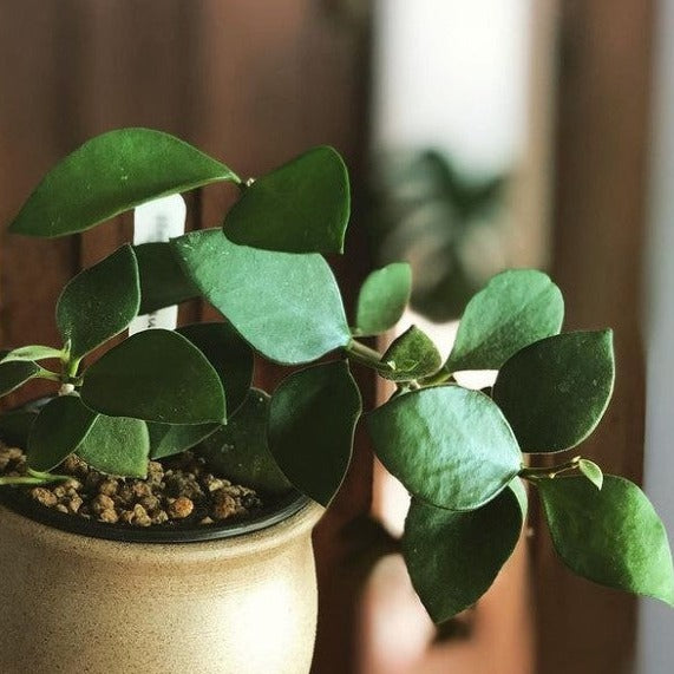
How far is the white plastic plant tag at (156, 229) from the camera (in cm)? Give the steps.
Opposite edges: (160, 199), (155, 328)
Real span ≈ 4.6 cm
Apparent span = √((160 - 155)² + (328 - 199)²) = 129 px
Focal length ≈ 1900 px
Depth = focal length × real span / apparent span = 1900 × 4.6 / 129 = 67.8 cm
